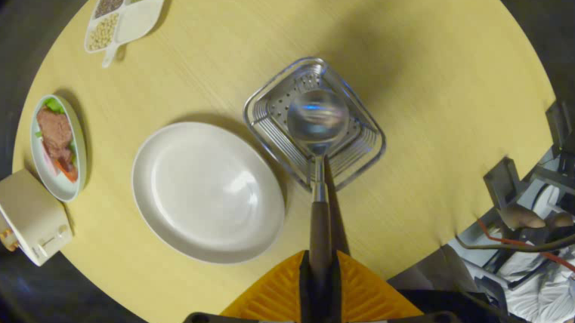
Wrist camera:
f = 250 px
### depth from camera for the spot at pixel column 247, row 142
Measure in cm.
Its depth is about 26.1 cm.

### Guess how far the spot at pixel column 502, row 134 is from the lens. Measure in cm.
Roughly 25.4 cm.

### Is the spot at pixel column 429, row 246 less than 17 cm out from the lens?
no

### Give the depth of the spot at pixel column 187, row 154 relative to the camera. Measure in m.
It's 0.288 m away.

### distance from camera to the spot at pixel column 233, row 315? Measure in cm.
The spot at pixel column 233, row 315 sits about 7.8 cm away.

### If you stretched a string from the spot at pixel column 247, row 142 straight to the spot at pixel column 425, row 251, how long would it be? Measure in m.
0.319 m or so.

